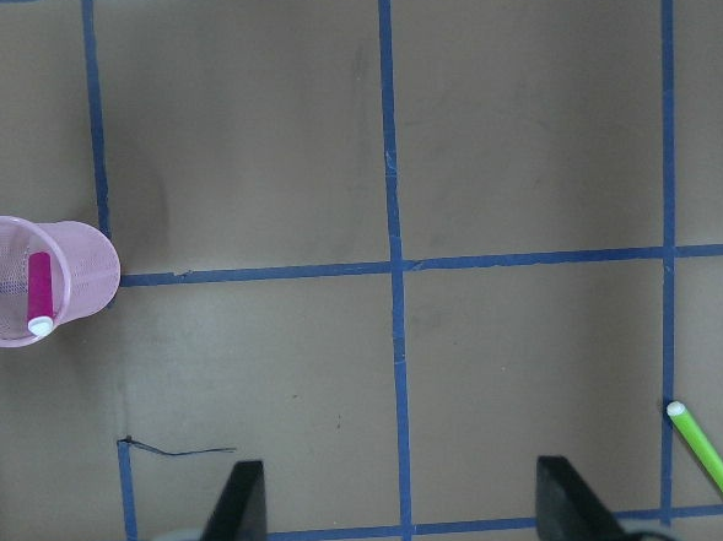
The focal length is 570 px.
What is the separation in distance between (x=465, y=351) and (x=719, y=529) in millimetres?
292

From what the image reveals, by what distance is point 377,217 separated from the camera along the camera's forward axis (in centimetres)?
48.8

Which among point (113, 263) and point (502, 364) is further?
point (502, 364)

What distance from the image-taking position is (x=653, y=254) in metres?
0.498

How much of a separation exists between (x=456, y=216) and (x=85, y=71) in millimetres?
331

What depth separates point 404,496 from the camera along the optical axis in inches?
20.12

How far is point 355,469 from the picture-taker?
507 mm

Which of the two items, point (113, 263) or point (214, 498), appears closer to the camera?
point (113, 263)

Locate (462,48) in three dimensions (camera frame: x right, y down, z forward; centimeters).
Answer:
(8.4, -18.5, 47.8)

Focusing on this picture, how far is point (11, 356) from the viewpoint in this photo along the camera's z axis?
48.9cm

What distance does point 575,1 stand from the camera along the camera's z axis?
1.564 ft

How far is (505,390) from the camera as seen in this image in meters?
0.505

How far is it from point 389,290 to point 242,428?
0.178 meters

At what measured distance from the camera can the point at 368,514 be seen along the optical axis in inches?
20.14

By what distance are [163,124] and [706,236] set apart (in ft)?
1.554

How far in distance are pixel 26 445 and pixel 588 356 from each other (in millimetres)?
501

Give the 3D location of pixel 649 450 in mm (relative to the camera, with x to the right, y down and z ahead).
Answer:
(260, 163, 514)

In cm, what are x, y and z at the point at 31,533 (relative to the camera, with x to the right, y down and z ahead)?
(-29.6, 23.6, 50.4)

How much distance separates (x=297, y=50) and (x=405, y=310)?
0.236m

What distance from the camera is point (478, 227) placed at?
491 millimetres
